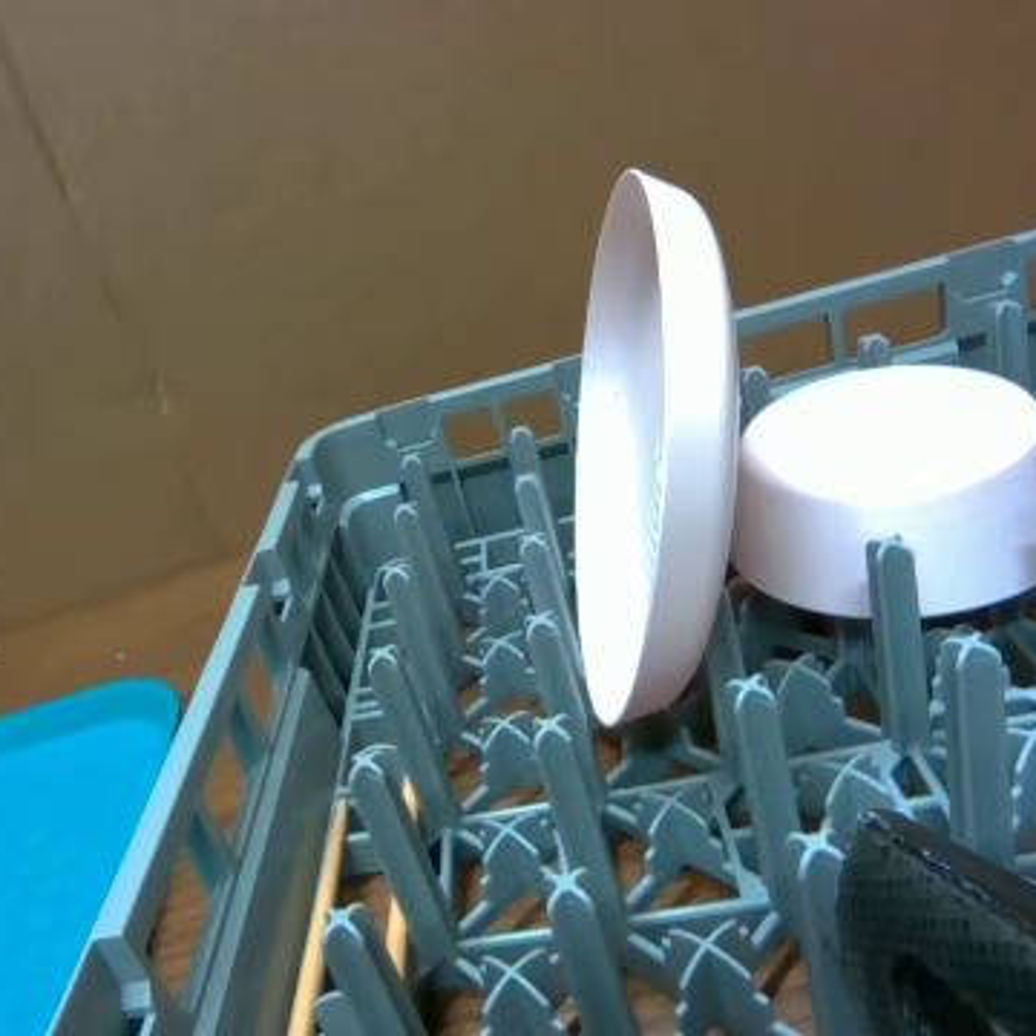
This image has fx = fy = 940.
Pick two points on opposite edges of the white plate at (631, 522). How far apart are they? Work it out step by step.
True span ~ 15.2 cm
Edges: (645, 711), (668, 184)
Apparent span = sqrt((668 - 645)**2 + (711 - 184)**2) = 528 px
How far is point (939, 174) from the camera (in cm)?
56.5
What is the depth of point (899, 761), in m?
0.30
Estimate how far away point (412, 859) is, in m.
0.28
